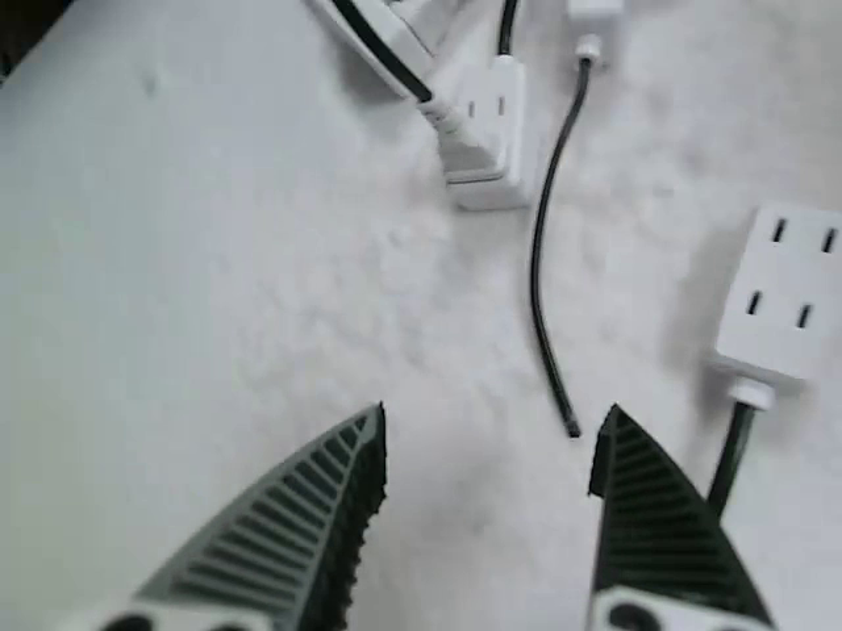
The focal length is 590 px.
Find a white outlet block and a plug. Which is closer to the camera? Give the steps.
White outlet block: at (782, 314), depth ≈ 15.9 cm
Plug: at (495, 183), depth ≈ 20.7 cm
Comparison: 15.9 < 20.7
Answer: white outlet block
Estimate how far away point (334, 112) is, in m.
0.277
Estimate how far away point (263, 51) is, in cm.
30.7
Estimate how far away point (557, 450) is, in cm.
20.1
